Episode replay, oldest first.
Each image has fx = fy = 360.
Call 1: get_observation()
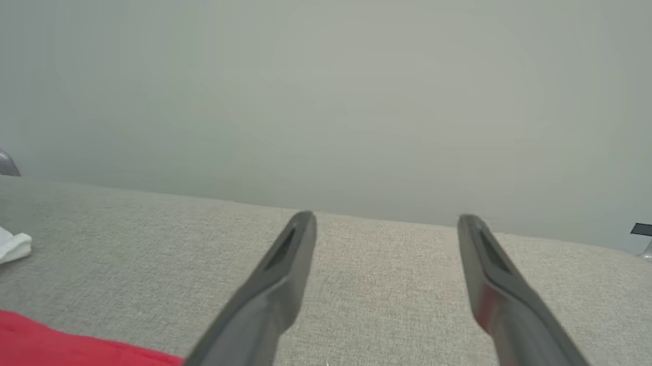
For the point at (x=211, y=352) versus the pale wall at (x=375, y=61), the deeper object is the pale wall at (x=375, y=61).
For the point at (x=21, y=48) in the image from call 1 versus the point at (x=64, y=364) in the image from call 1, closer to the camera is the point at (x=64, y=364) in the image from call 1.
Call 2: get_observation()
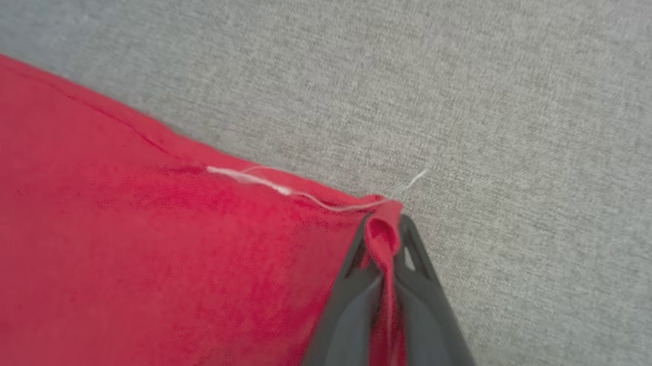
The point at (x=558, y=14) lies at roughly 12.8cm from the camera.
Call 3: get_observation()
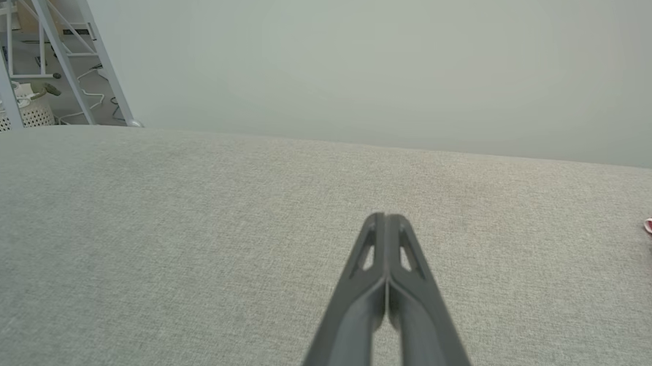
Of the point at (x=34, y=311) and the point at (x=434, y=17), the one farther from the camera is the point at (x=434, y=17).
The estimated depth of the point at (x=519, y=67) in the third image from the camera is 53.2cm.
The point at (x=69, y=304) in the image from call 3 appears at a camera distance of 28.0cm.
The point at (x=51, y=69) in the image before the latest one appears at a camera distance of 14.2cm.
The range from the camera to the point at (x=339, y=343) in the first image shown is 23.2cm.
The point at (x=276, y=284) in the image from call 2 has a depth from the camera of 11.3cm.
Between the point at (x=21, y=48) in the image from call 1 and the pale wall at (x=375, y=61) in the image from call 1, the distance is 56.7cm.
